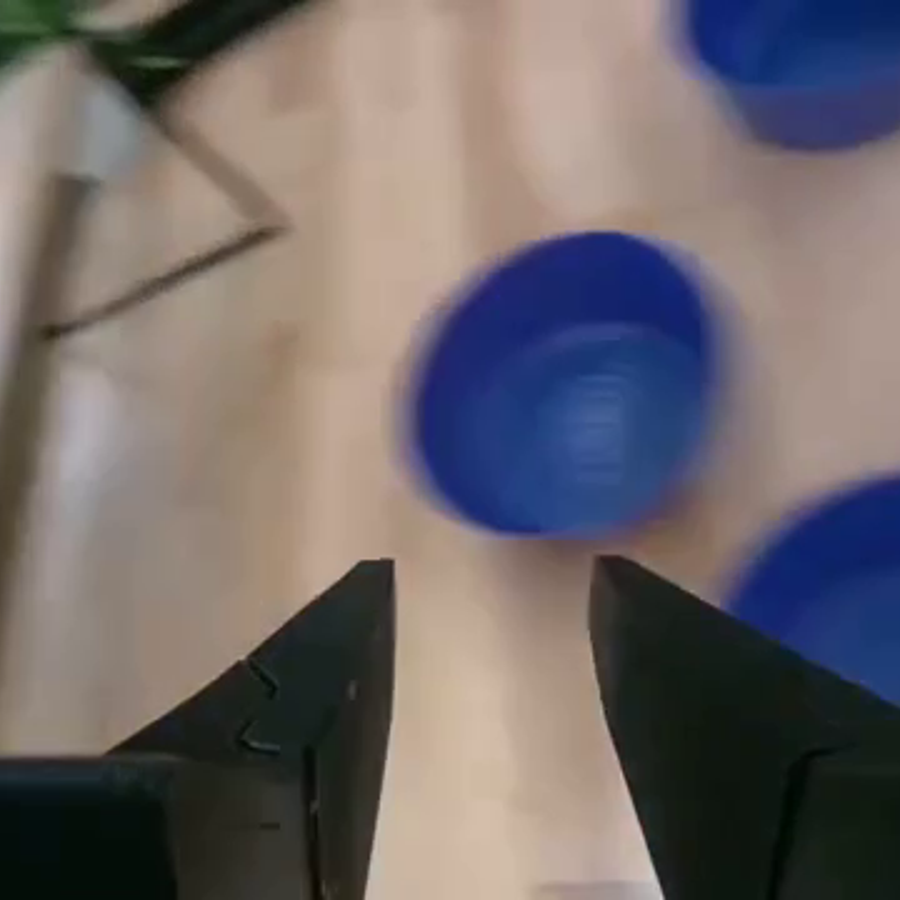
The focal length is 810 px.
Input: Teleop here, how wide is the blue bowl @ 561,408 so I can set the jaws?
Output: That'd be about 11.2 cm.
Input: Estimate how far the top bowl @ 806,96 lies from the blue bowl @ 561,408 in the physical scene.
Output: ~14.1 cm
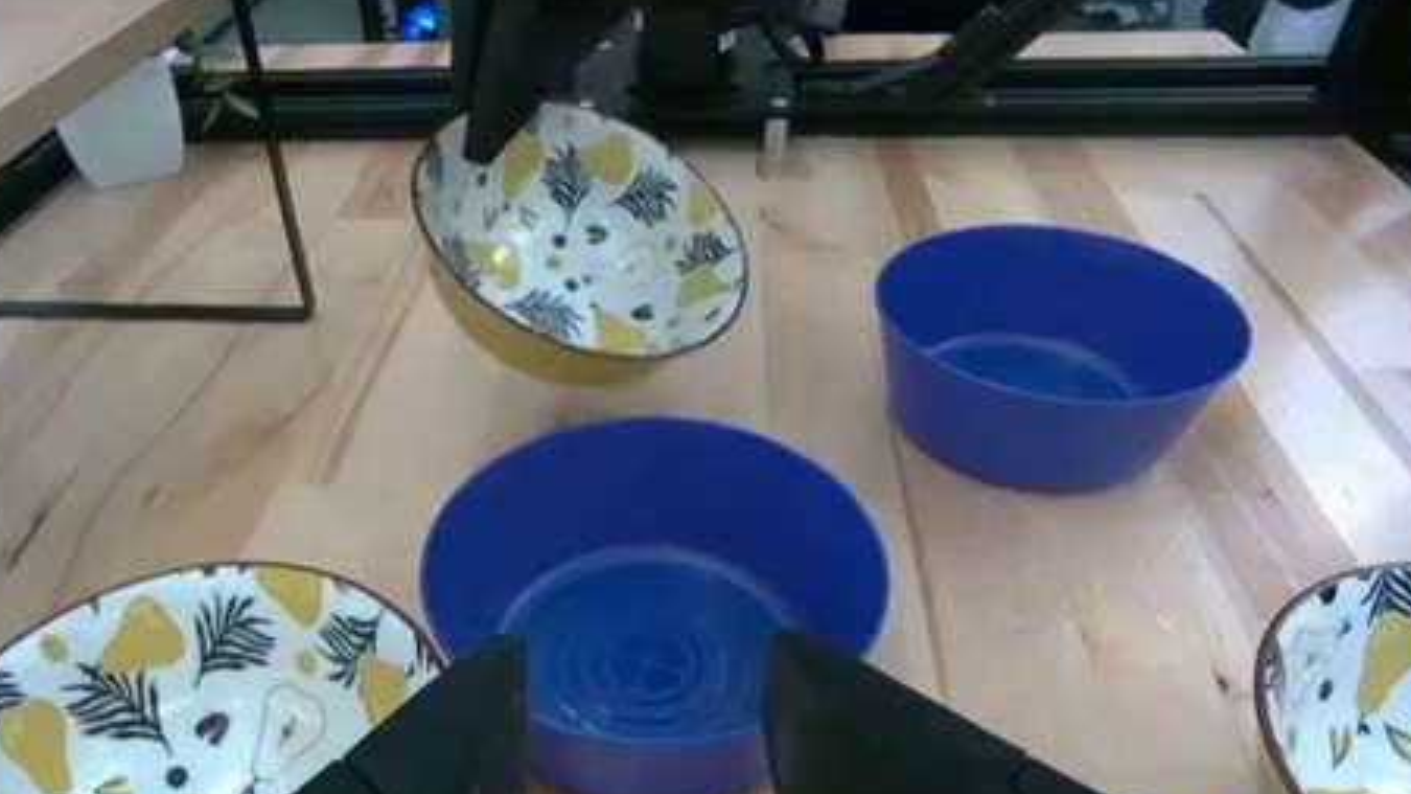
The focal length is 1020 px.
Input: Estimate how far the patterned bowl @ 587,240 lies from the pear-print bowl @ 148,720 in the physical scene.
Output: ~23.0 cm
